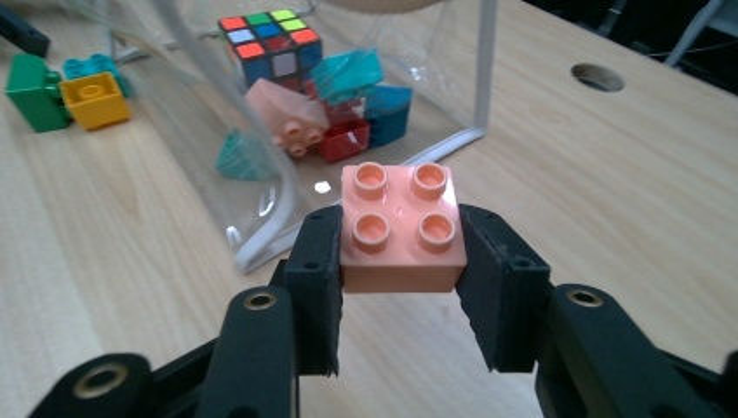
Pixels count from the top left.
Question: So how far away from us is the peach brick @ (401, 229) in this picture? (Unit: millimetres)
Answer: 99

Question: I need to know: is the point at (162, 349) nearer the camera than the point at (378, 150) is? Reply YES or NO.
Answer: YES

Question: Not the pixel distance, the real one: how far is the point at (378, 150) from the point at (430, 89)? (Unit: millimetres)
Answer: 94

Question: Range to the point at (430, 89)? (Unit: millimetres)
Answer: 323

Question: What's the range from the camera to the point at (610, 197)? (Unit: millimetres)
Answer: 257

